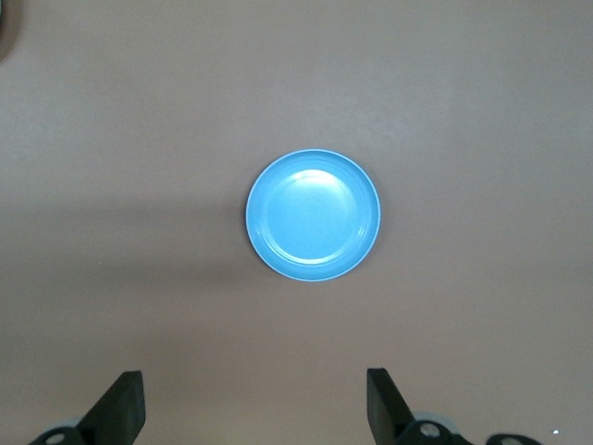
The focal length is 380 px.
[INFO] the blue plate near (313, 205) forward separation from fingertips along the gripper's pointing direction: 41.6 cm.
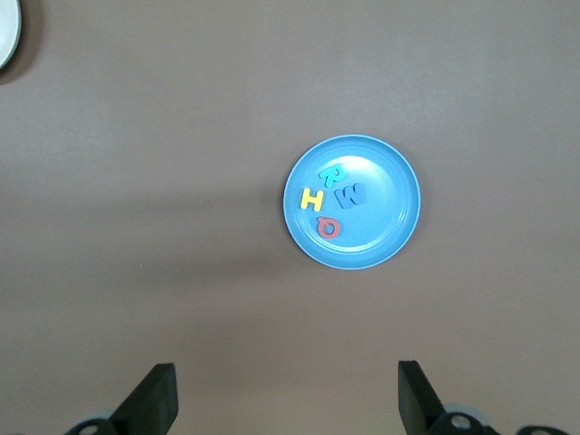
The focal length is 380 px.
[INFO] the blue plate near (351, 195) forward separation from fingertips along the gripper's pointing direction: 40.1 cm.
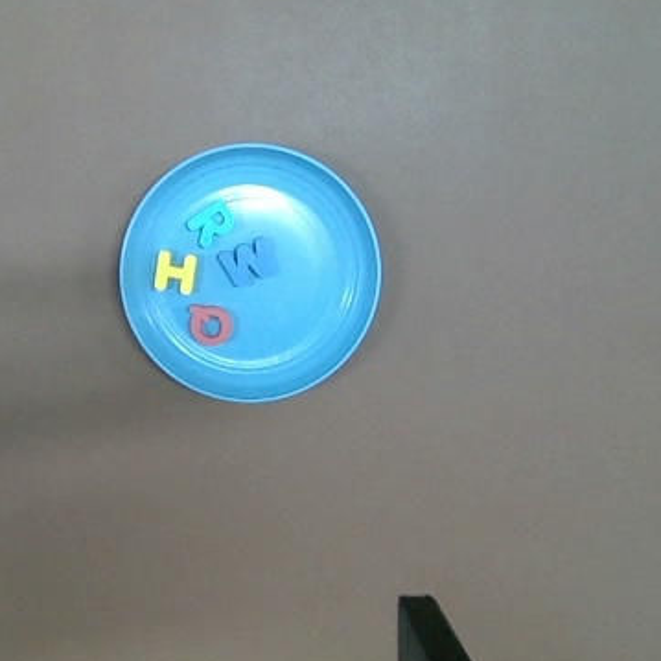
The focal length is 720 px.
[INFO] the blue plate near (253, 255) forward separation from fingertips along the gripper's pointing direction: 39.8 cm.
